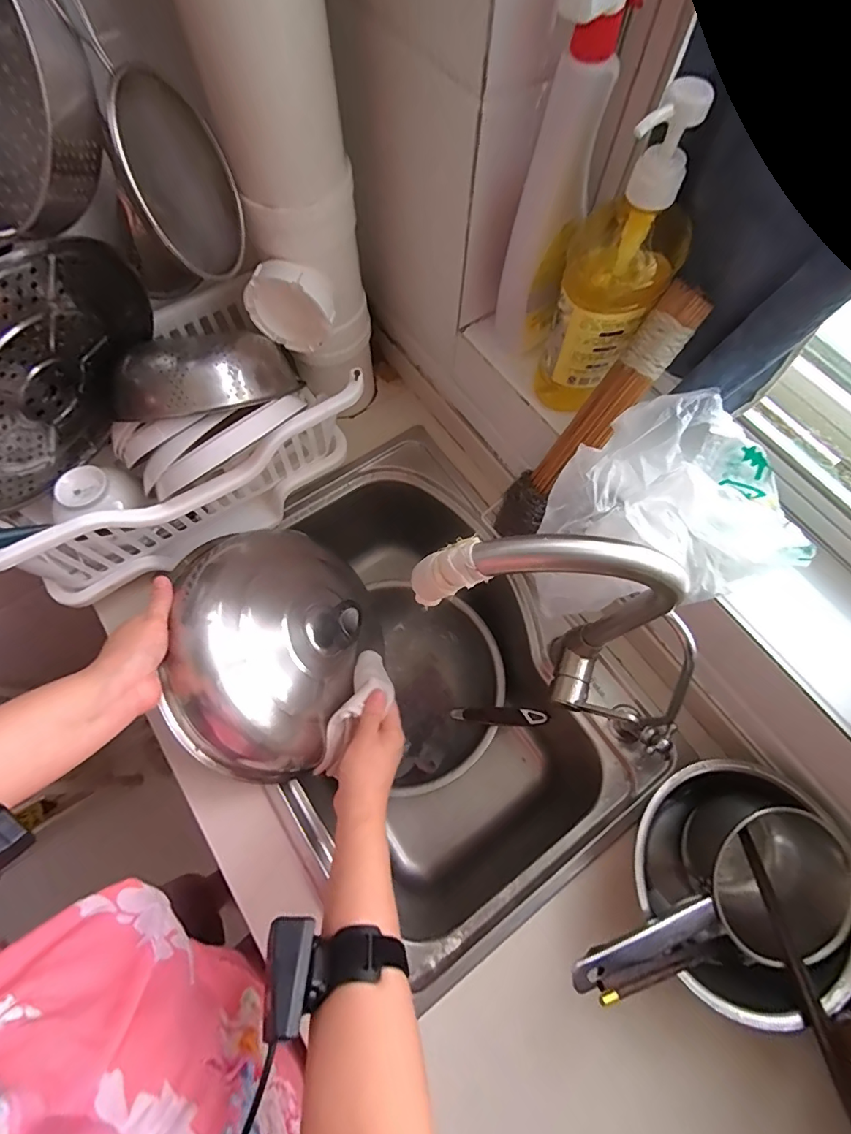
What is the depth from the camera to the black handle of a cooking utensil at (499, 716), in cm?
68.2
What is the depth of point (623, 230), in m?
0.383
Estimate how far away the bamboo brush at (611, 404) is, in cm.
46.2
